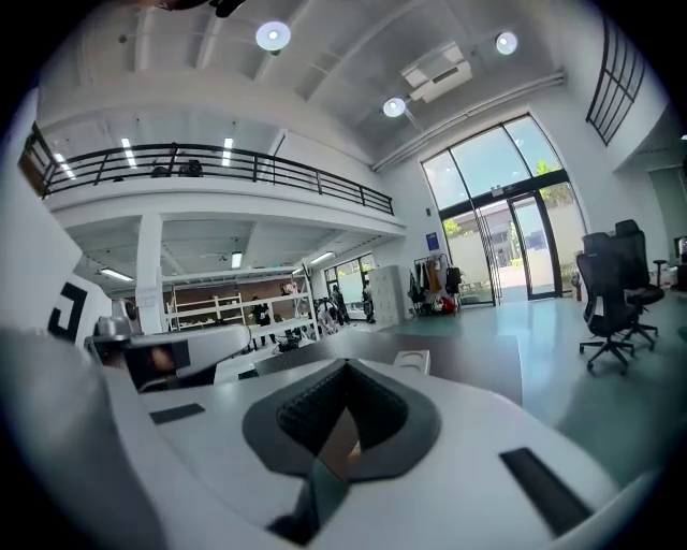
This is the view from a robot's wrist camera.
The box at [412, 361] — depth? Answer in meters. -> 0.41 m
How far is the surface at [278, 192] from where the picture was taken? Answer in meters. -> 1.67 m
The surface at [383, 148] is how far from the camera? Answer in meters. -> 3.41 m
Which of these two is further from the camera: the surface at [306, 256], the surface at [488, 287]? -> the surface at [306, 256]
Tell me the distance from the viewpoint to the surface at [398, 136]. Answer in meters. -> 3.05 m
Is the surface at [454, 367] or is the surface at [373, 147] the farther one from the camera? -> the surface at [373, 147]
